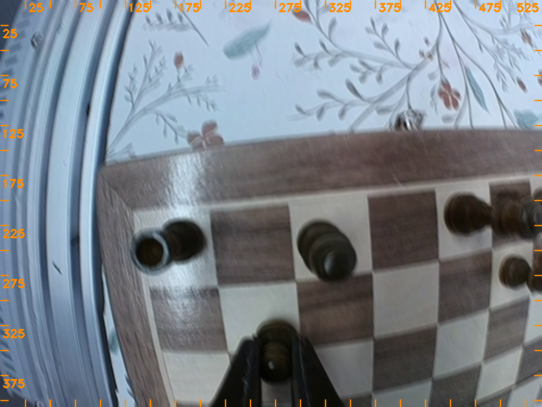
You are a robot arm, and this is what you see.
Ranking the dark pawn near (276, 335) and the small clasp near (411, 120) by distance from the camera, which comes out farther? the small clasp
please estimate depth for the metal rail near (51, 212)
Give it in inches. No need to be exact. approx. 5 inches
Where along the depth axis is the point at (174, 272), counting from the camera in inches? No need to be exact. approx. 4 inches
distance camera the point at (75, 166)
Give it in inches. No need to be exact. approx. 5 inches
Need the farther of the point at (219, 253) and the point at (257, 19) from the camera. the point at (257, 19)
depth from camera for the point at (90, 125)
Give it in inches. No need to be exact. approx. 5 inches
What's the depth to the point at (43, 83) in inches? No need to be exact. approx. 5 inches
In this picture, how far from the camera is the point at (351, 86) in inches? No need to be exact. approx. 5 inches
